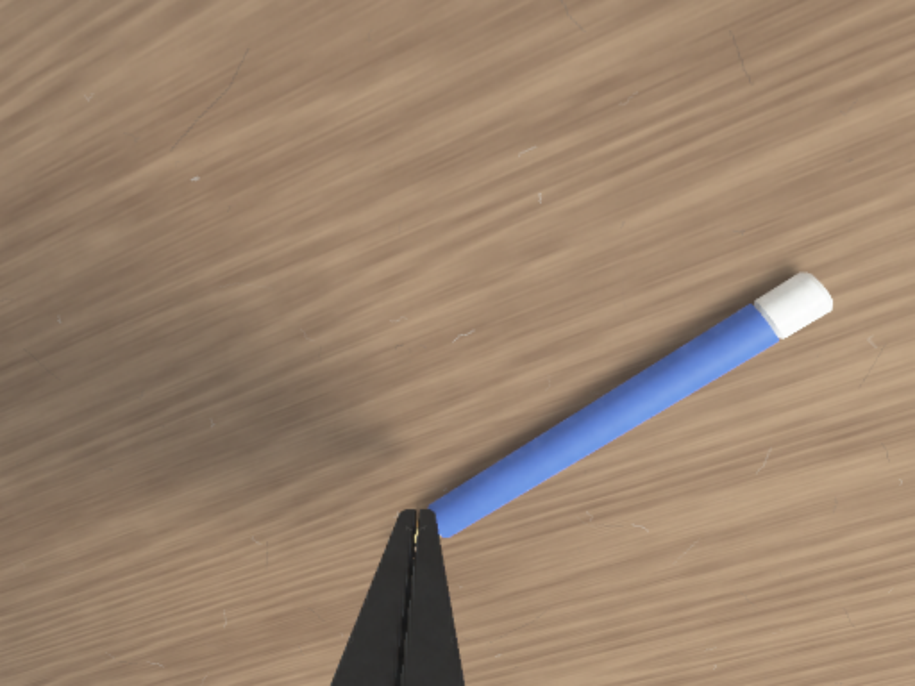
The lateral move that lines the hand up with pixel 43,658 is 12.9 centimetres to the left.
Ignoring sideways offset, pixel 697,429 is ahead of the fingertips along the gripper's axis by 2.0 centimetres.
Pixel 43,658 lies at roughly 19.4 centimetres from the camera.
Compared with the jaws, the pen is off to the right.
